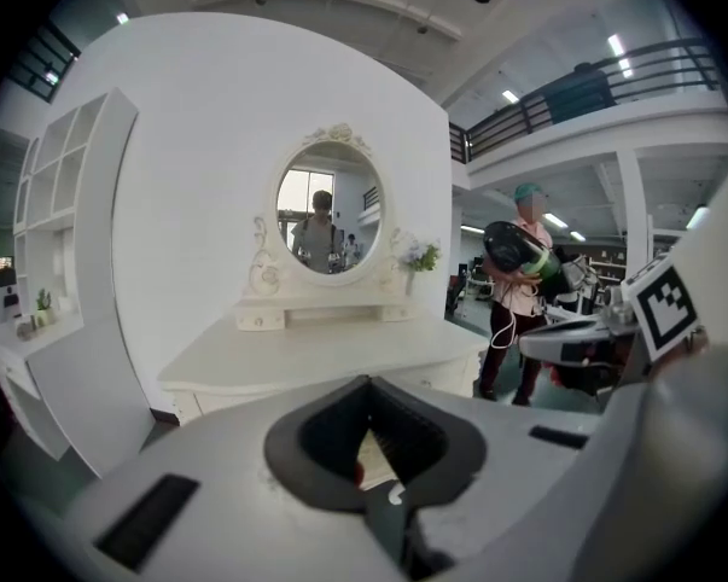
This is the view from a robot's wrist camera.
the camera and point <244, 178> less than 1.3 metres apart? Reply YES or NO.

YES

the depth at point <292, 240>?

It's 68.5 centimetres away.

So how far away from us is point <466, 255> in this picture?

It's 491.0 centimetres away.

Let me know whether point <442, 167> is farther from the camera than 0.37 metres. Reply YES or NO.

YES

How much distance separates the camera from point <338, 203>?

72.4 centimetres, roughly.

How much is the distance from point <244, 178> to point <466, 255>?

Around 562.8 centimetres, point to point.

